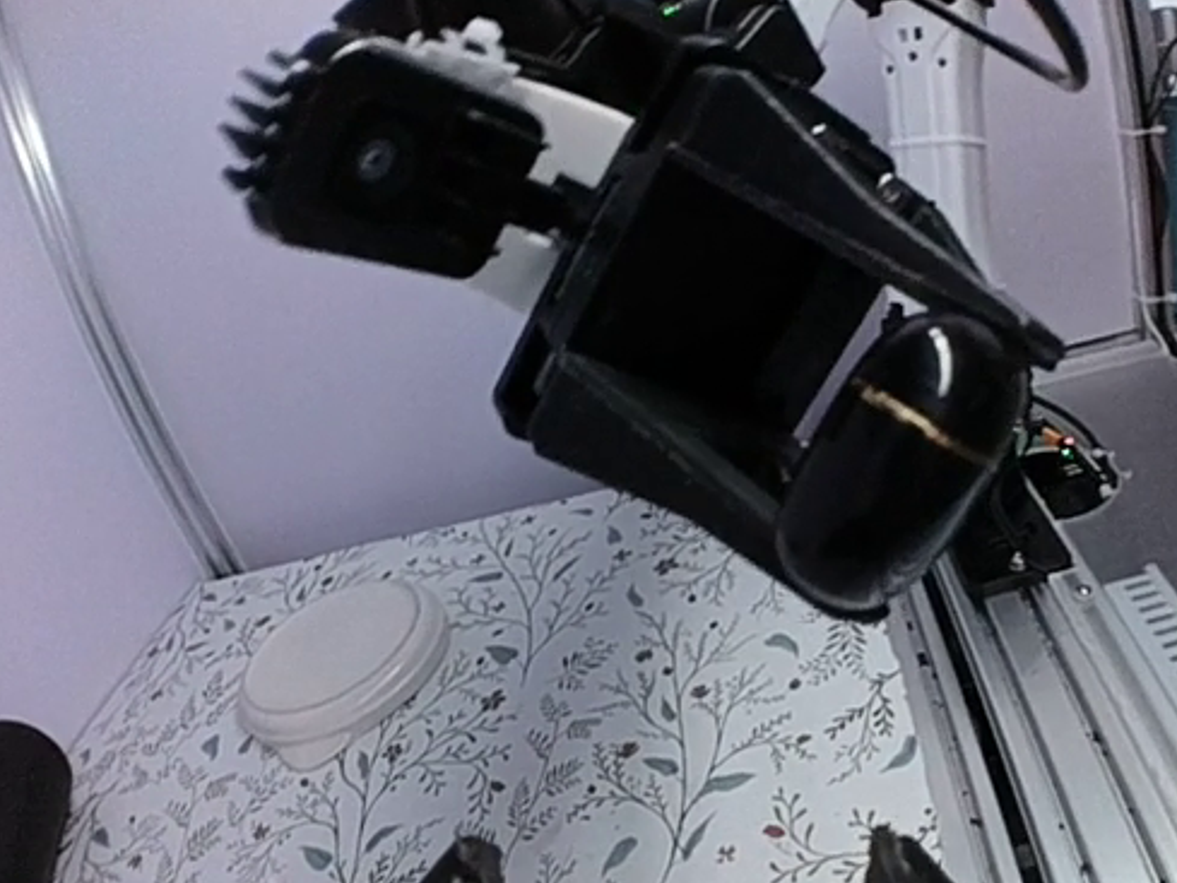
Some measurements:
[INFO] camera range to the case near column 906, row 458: 99 mm
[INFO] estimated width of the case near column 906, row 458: 22 mm
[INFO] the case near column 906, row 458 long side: 43 mm
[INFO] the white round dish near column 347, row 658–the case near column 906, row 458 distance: 547 mm
